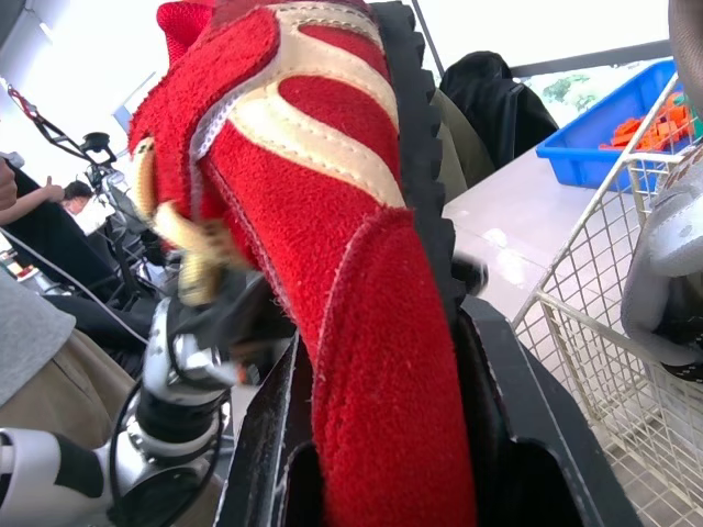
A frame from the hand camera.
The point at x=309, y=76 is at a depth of 7.7 centimetres.
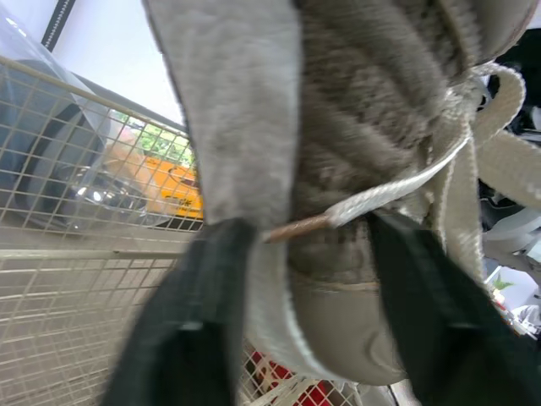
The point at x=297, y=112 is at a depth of 7.9 centimetres.
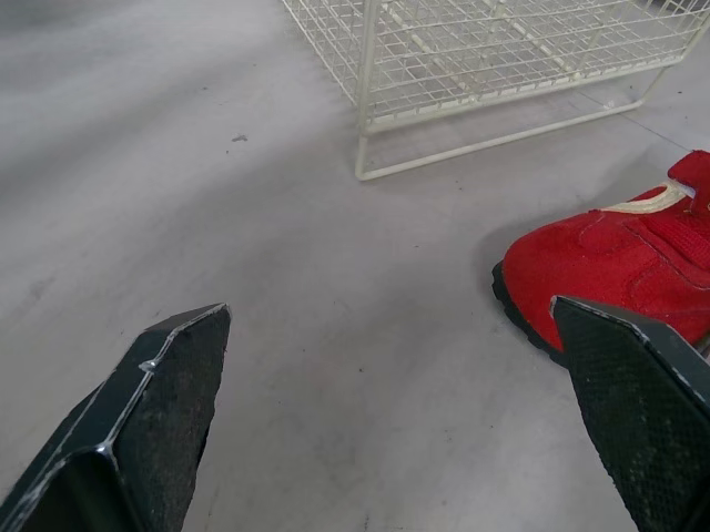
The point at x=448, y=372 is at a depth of 16.0 centimetres.
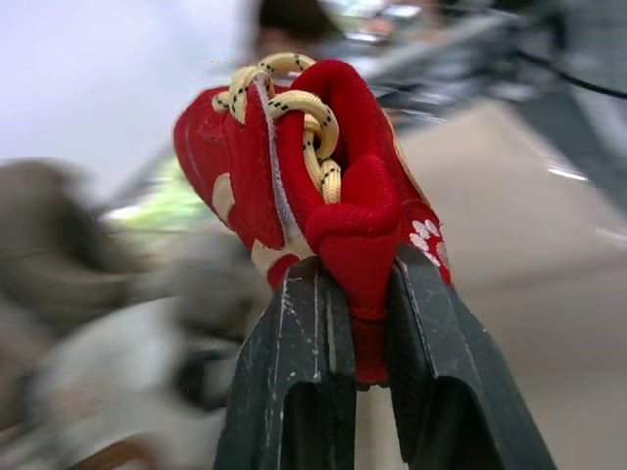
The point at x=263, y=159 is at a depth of 8.9 centimetres.
